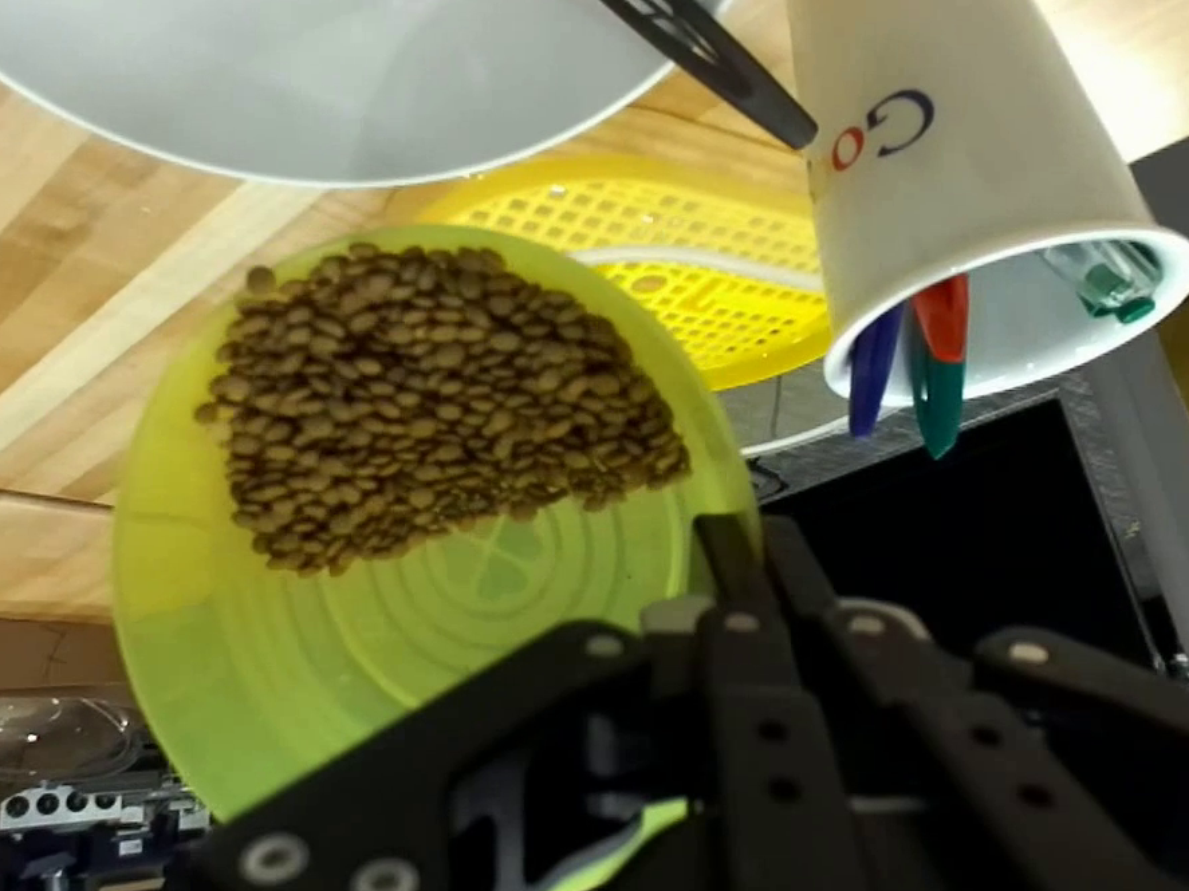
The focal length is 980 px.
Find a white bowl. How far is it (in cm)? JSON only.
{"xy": [304, 91], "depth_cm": 25.0}
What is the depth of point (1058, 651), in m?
0.120
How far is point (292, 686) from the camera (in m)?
0.199
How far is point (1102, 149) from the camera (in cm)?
24.0
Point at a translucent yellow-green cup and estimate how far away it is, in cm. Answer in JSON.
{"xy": [282, 661], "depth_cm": 19.9}
